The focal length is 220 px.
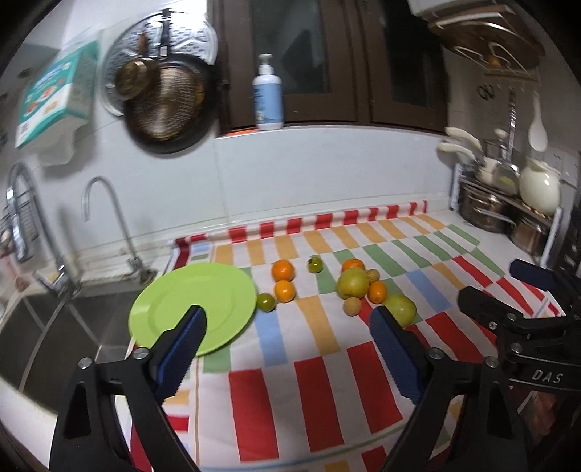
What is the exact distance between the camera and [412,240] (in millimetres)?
470

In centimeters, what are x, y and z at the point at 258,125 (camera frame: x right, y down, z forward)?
(-6.8, -27.7, 45.4)

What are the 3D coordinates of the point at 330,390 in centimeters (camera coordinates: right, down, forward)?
(4.7, 15.9, 20.6)

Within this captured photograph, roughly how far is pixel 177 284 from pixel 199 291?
0.053m

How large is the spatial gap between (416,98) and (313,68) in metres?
0.347

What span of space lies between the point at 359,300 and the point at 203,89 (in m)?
0.463

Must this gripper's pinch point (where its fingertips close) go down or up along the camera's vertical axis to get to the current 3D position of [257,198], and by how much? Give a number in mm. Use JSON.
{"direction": "up", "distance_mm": 148}

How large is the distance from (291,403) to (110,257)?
0.580m

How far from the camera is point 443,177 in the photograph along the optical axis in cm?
58.1

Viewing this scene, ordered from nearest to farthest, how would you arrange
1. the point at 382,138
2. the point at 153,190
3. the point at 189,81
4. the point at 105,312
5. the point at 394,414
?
the point at 394,414
the point at 189,81
the point at 105,312
the point at 153,190
the point at 382,138

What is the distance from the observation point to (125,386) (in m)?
0.047

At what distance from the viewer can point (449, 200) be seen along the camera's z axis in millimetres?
615

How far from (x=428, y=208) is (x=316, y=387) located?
24.65 inches

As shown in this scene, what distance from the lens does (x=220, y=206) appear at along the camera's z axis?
1.631ft

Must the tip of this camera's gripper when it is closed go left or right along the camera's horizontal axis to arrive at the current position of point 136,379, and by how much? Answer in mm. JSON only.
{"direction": "left", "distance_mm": 50}

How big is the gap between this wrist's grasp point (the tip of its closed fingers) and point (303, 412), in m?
0.150

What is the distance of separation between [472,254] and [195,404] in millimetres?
591

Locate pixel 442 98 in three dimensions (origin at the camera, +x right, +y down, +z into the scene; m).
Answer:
(0.543, -0.518, 0.509)

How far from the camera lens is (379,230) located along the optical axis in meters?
0.522

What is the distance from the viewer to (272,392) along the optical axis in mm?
210

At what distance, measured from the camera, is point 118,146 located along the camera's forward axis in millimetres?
365

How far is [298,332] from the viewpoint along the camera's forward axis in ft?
0.937

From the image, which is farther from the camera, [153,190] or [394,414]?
[153,190]

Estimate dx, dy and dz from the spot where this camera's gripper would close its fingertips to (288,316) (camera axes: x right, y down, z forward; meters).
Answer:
(0.002, 0.067, 0.183)

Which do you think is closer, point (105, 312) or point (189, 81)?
point (189, 81)

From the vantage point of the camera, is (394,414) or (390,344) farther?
(394,414)

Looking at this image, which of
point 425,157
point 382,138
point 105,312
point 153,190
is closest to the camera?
point 105,312
